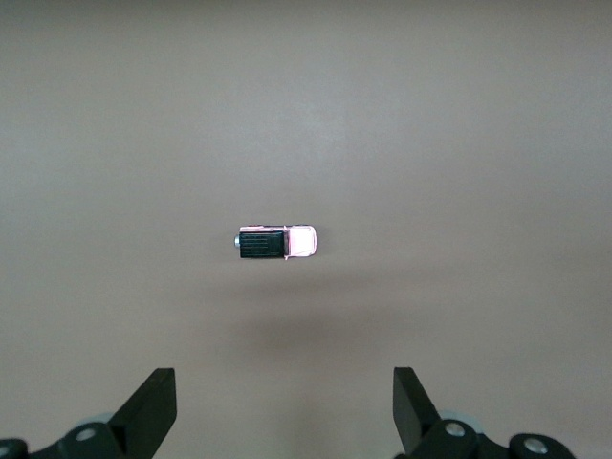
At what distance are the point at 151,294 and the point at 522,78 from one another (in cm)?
71.8

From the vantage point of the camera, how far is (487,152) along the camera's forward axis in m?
0.607

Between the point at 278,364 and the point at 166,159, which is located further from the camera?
the point at 278,364

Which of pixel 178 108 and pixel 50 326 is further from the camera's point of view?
pixel 50 326

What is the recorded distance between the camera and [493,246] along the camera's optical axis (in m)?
0.627

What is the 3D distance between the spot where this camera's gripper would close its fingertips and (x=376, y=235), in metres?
0.484

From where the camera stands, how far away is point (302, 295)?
645 millimetres

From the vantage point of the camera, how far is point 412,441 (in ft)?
0.423

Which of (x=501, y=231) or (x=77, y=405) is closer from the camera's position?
(x=501, y=231)

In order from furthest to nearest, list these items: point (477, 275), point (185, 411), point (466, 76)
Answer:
point (185, 411) > point (477, 275) > point (466, 76)

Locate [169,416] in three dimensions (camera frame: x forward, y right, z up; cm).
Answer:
(15.2, -5.8, -7.6)

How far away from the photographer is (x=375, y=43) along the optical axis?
0.589m

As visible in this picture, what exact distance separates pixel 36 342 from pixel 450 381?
0.750 metres

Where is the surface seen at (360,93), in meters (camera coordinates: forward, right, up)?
(0.600, 0.084, 0.228)

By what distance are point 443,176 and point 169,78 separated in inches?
18.80

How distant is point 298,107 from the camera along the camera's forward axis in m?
0.604

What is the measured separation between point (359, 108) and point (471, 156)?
0.202m

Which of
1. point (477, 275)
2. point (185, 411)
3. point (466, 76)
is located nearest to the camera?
point (466, 76)

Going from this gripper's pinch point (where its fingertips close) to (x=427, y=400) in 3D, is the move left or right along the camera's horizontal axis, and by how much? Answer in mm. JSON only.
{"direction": "right", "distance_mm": 50}

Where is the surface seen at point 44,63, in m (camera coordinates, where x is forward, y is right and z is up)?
(0.603, -0.434, 0.279)

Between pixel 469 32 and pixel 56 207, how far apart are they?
0.744m

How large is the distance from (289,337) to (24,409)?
51.3cm

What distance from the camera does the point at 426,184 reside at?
2.021ft

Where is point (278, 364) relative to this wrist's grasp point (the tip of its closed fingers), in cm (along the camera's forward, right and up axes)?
(49.8, -4.4, -17.2)

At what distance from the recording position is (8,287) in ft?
2.143

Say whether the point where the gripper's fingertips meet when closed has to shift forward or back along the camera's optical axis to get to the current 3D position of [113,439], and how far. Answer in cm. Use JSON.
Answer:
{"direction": "back", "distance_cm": 5.9}

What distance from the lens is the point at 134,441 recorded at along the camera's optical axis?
11.9 cm
